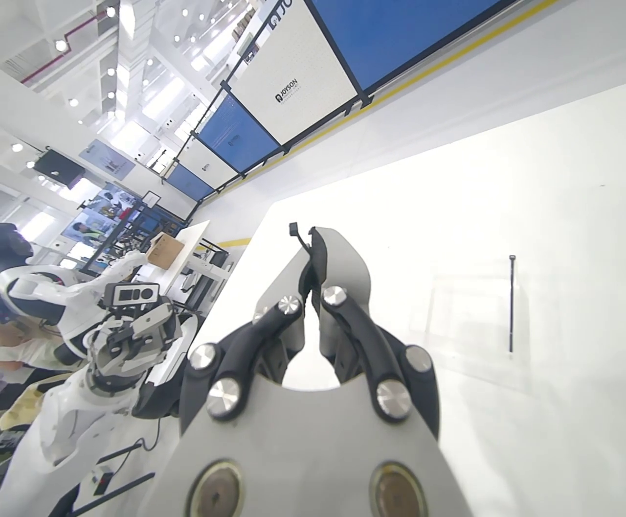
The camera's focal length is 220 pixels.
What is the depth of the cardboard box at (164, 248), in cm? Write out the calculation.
Actual size: about 23.1 cm
Edges: (155, 265), (171, 237)
Size in pixels = sqrt((171 - 155)^2 + (265 - 237)^2) = 32 px
Depth = focal length * actual size / size in pixels = 220 * 23.1 / 32 = 158.8 cm
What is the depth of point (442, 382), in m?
0.240
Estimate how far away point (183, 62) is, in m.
4.068
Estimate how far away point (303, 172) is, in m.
2.419
